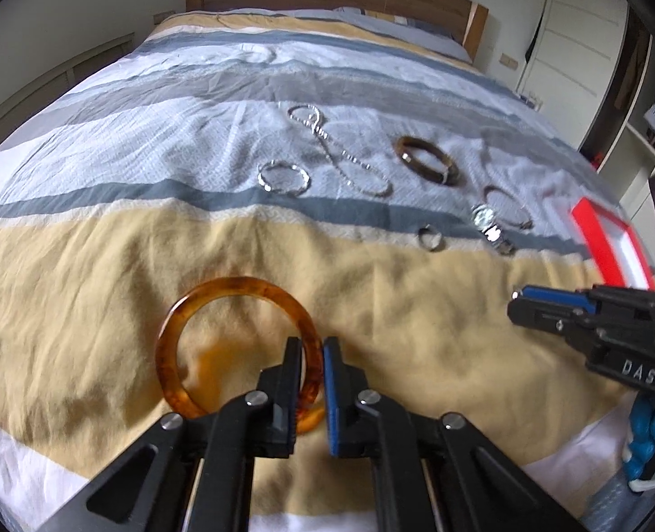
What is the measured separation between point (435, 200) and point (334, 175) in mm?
88

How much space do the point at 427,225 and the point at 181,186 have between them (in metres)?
0.18

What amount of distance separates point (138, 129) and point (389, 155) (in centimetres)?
27.3

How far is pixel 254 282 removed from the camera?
0.12 m

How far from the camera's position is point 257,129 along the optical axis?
0.24 meters

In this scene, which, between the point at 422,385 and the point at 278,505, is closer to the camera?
the point at 278,505

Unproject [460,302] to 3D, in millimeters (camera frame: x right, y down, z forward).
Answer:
(83, 22, 157)

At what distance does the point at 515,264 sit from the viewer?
0.20 metres

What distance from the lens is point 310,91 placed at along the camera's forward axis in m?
0.32

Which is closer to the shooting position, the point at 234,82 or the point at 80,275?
the point at 80,275

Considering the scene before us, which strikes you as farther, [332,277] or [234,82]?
[234,82]

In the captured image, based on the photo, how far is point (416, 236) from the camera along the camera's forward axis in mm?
189

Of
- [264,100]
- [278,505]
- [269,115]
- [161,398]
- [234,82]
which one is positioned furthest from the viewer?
[234,82]

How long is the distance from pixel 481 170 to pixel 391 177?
150 millimetres

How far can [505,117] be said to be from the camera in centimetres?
48.0

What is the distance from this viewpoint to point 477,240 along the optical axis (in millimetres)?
200

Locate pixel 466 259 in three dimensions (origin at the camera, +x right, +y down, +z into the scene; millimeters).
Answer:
(101, -5, 183)

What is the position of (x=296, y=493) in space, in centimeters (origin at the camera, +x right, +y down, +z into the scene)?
(-1.1, 9.3, 8.4)

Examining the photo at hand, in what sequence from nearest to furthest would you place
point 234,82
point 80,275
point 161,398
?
point 161,398, point 80,275, point 234,82

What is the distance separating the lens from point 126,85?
35.0cm

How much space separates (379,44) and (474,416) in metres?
1.25

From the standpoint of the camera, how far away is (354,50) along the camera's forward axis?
0.65 m

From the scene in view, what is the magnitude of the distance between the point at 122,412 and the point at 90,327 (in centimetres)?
5.1
